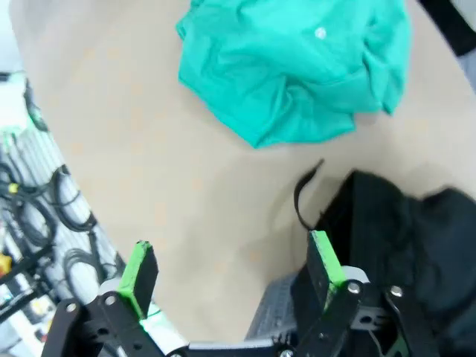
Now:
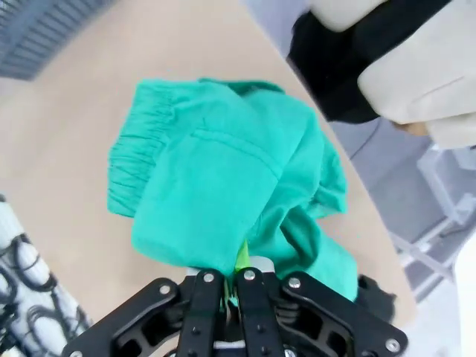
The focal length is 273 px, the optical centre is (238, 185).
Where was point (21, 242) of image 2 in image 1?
[62, 175]
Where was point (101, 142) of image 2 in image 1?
[151, 31]
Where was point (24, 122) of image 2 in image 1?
[69, 28]
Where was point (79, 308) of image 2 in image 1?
[118, 254]
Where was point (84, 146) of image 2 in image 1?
[131, 38]
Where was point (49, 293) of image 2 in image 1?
[87, 232]
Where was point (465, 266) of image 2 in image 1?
out of view
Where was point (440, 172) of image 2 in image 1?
out of view
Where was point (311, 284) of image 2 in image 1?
on the gripper
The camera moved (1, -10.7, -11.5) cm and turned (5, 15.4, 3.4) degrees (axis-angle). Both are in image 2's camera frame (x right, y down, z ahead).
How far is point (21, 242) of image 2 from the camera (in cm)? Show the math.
In image 1: (62, 175)
Lens distortion: too large to triangulate
Depth by eye ~ 57.6 cm
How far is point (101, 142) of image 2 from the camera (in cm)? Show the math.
In image 1: (151, 31)
Lens distortion: too large to triangulate
Depth by eye ~ 41.7 cm
